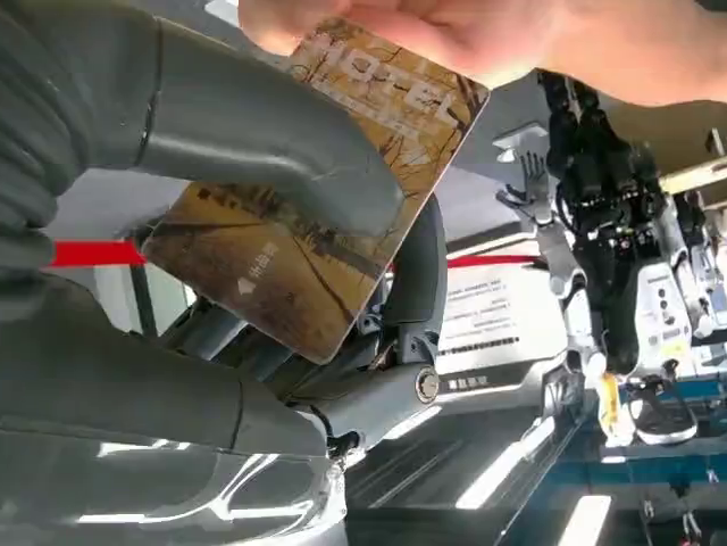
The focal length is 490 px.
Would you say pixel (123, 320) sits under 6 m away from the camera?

Yes.

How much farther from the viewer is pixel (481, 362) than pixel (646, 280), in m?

6.00 m.

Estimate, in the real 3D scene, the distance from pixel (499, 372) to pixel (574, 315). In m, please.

6.20 m.

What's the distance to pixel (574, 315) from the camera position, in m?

1.67 m.

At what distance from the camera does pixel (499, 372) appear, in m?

7.54 m.

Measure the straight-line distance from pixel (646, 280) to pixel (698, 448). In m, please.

2.71 m.

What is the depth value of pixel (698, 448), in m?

3.51 m.

